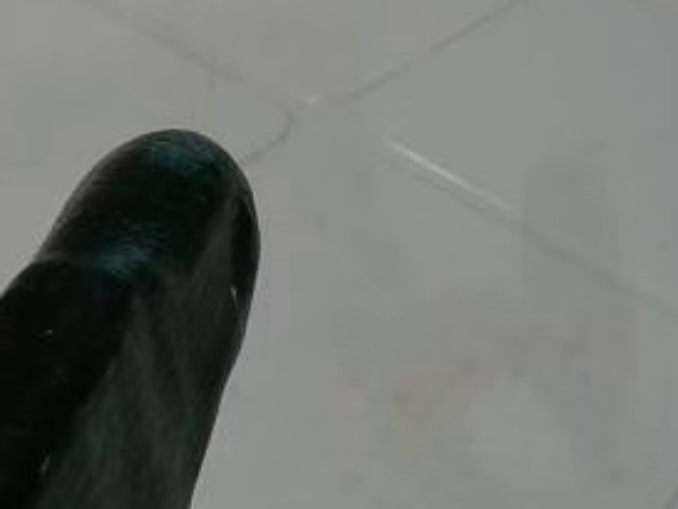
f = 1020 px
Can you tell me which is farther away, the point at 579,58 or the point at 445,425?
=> point at 579,58
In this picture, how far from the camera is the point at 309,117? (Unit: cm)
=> 22.8
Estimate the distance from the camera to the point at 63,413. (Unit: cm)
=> 6.7
